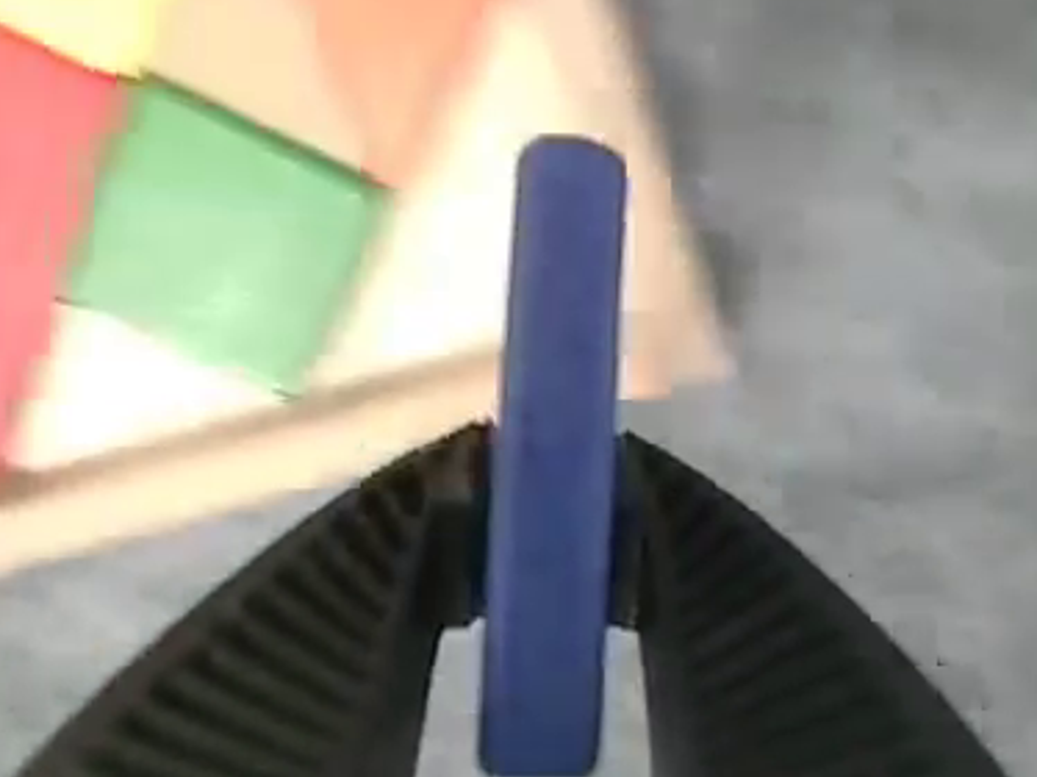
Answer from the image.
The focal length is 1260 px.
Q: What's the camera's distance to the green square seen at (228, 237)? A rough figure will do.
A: 18 cm
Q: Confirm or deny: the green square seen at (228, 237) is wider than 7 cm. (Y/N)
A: N
